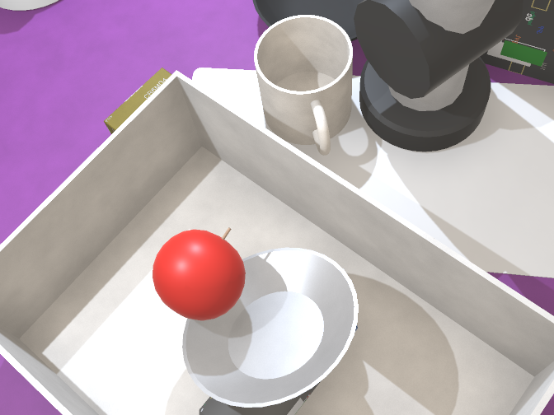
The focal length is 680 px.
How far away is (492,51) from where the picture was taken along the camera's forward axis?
2.227ft

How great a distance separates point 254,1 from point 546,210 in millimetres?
360

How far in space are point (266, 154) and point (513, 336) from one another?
0.803ft

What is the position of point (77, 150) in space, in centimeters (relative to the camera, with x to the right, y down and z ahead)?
(-20.6, -5.9, 69.8)

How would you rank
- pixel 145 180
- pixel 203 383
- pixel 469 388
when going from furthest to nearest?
pixel 145 180 > pixel 469 388 > pixel 203 383

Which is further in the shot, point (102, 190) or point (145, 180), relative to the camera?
point (145, 180)

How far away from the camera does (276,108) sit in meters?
0.633

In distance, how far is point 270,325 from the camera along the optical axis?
53.3 cm

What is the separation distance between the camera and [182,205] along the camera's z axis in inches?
25.78

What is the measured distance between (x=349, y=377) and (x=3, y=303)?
29.6cm

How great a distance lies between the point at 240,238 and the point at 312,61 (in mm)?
201

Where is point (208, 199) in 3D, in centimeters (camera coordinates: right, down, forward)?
(-6.7, -0.8, 65.5)

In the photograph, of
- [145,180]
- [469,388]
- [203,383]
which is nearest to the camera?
[203,383]

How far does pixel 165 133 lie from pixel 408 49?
22.6 cm

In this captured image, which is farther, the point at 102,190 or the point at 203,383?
the point at 102,190

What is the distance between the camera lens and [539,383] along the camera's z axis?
0.500 m

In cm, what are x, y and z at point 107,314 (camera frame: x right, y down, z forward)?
(-15.4, 9.7, 61.3)

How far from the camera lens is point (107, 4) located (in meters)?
0.782

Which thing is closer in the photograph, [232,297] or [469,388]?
[232,297]

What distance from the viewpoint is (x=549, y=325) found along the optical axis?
46.7cm

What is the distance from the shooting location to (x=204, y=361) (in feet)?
1.695

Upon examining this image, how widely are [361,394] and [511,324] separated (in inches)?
5.37

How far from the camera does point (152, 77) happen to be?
27.46 inches
